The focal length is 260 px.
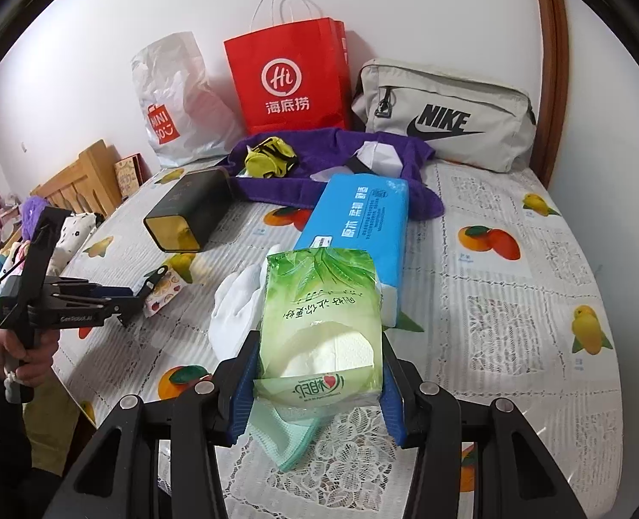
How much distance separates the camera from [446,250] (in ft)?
0.866

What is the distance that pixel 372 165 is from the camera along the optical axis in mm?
354

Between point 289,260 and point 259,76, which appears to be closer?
point 289,260

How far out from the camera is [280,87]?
1.481 feet

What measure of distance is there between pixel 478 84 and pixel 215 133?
0.554m

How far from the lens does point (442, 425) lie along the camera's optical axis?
0.179ft

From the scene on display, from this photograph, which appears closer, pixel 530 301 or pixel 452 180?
pixel 530 301

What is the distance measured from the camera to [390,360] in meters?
0.090

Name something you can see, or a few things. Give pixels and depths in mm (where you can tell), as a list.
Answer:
- mint-green cloth [295, 441]: 142 mm
- red paper bag [290, 74]: 427 mm
- grey pouch [444, 117]: 375 mm
- green tissue pack [320, 318]: 104 mm
- blue tissue pack [363, 219]: 222 mm
- white glove [237, 309]

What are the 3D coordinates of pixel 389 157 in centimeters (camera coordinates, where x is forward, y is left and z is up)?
(36.4, -10.5, 15.3)

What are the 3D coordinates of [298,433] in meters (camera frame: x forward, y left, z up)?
(0.145, 0.014, -0.114)

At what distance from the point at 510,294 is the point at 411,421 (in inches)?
8.81

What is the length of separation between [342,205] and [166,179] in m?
0.495

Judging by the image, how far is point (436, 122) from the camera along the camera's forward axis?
385 millimetres

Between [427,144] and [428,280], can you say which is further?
[427,144]

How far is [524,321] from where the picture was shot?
18.9cm

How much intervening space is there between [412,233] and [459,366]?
16.4 centimetres

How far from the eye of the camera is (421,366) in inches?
7.12
